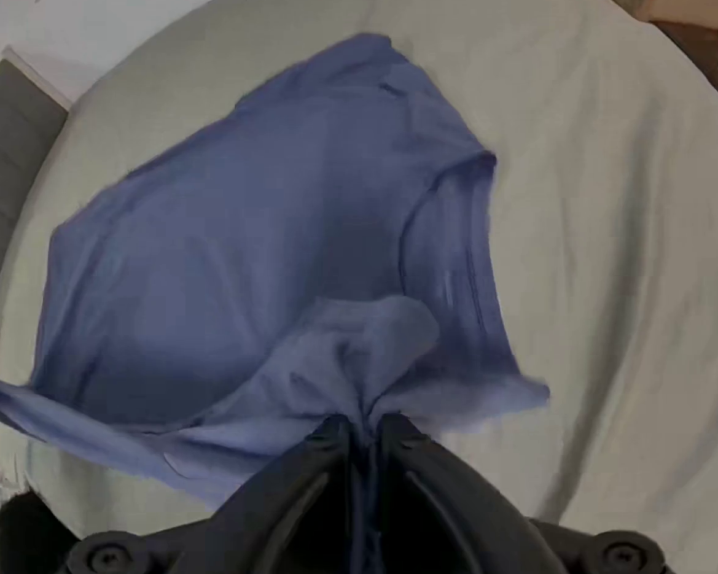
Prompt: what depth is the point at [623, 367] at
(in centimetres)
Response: 18.1 centimetres.

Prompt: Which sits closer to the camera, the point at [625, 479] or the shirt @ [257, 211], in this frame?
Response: The point at [625, 479].

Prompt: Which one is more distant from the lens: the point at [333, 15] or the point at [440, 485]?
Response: The point at [333, 15].

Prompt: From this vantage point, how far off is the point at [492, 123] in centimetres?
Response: 26.8 centimetres.

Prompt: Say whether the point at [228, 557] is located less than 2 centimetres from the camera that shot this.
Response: No.

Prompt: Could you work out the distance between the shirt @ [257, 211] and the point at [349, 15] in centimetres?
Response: 33.9 centimetres.

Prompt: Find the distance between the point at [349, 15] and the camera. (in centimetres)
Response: 40.2 centimetres.

